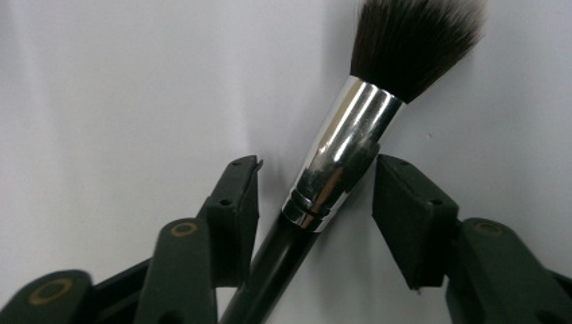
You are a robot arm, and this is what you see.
Could you estimate how far point [93, 96] is from the camera, in mm? Leave out the unit. 121
Locate the makeup brush and estimate the distance from the camera (mm). [340, 145], 89 mm
Using depth, how far is point [250, 35] from point [505, 311], in mm? Leave out the unit. 103
